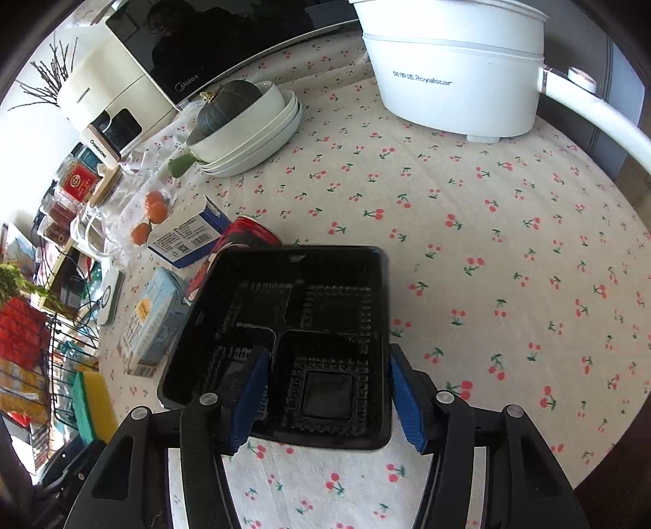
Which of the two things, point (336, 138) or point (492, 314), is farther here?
point (336, 138)

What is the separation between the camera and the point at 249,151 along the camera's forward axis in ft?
0.859

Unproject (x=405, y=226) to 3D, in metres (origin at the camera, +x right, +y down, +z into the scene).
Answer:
(0.063, -0.048, 0.190)

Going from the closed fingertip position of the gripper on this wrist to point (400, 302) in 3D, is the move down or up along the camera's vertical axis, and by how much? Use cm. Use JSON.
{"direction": "up", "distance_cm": 2.5}

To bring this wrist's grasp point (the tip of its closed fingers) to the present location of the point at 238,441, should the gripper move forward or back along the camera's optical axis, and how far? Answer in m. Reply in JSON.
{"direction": "back", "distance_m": 0.063}

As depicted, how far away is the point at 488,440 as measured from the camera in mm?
60

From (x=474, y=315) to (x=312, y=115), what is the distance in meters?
0.348

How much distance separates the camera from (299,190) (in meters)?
0.247

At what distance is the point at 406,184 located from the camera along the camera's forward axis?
0.208 m

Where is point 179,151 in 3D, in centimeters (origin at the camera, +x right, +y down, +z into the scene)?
(-26.8, -24.6, 34.9)

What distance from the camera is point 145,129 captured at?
327 millimetres

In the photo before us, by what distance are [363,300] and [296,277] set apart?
1.71 inches

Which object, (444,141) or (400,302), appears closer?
(400,302)

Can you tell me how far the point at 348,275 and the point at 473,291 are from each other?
3.50 inches

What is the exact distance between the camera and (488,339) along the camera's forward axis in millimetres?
135

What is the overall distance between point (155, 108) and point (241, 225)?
0.429 metres

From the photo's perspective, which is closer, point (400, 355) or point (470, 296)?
point (400, 355)

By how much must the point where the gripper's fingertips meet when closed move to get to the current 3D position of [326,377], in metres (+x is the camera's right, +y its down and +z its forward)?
(-0.002, 0.012, 0.000)

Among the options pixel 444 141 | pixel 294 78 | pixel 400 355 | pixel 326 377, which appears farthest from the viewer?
pixel 294 78

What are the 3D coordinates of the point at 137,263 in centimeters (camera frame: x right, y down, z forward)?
(-31.0, -3.7, 32.3)

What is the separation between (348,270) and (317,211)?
103 millimetres

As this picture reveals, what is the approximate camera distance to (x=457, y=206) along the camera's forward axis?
183mm

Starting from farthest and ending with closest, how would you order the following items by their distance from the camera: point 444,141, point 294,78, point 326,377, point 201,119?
point 294,78
point 201,119
point 444,141
point 326,377

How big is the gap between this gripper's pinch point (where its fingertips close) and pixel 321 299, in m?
0.032

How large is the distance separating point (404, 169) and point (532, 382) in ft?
0.697

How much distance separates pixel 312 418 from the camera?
0.373 ft

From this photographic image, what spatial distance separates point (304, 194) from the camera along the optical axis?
0.242 metres
